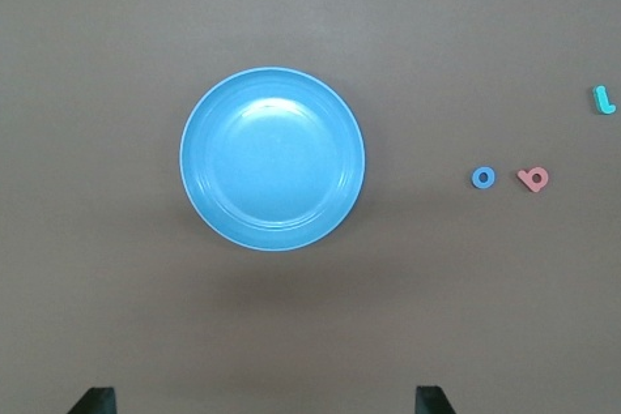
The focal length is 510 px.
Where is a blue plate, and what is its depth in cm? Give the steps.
Position in the image: (271, 150)
Edge pixels: (181, 158), (364, 158)
Size in the image = 364 - 181 = 183 px
Physical size ≈ 19.6 cm
Distance = focal length · physical size / size in the image = 510 · 19.6 / 183 = 54.6 cm
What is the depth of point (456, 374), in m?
0.613
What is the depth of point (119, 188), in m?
0.571
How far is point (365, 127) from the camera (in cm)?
55.6
